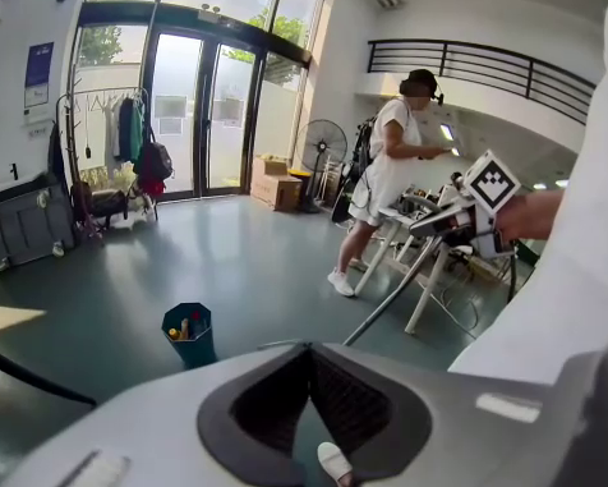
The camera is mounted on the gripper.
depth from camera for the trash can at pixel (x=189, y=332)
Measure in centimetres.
77.7 cm.
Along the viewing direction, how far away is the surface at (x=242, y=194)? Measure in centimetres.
324.6 cm.
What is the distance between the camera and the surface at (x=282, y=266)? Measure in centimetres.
168.2 cm.
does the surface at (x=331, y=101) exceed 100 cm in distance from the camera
Yes.
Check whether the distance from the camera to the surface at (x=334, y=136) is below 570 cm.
Yes.
